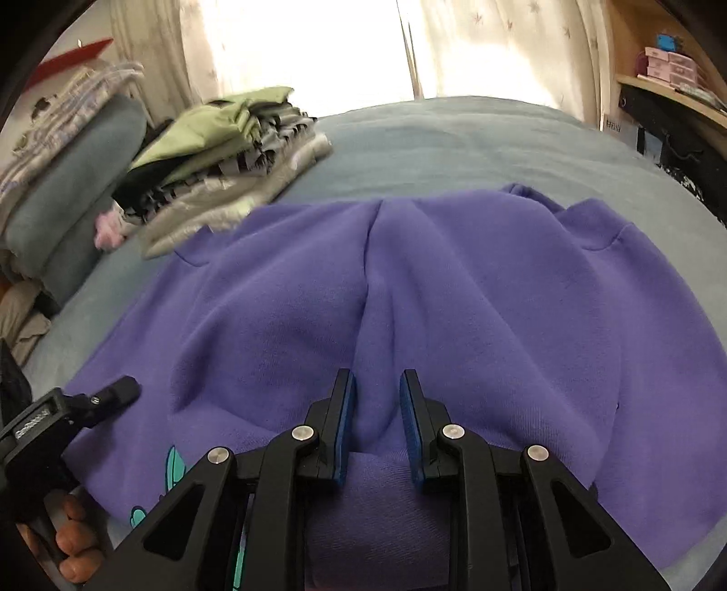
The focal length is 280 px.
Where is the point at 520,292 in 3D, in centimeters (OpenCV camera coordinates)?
(9.0, -0.9, 14.9)

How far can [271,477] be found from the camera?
61 mm

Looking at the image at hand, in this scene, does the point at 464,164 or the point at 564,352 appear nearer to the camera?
the point at 564,352

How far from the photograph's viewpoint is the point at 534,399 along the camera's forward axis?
99mm

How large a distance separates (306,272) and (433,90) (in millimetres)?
1472

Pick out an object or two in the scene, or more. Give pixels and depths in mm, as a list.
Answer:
- big sweatshirt [409,282]: 161 mm
- blue bed [455,137]: 490 mm

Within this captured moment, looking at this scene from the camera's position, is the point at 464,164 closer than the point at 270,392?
No

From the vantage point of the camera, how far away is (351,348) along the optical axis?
14.8 centimetres

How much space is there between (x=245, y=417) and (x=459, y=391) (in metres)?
0.11

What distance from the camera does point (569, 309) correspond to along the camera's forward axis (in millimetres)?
135

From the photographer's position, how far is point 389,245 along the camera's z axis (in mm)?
185

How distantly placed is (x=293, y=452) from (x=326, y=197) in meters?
0.39

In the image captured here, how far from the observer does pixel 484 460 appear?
0.218ft

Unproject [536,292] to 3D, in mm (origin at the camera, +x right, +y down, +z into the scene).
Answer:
(100, -9, 146)

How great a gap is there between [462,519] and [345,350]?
109 millimetres

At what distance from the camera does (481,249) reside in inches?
6.83

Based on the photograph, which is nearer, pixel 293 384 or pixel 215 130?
pixel 293 384

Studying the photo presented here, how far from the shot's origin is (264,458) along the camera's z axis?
6.8 cm
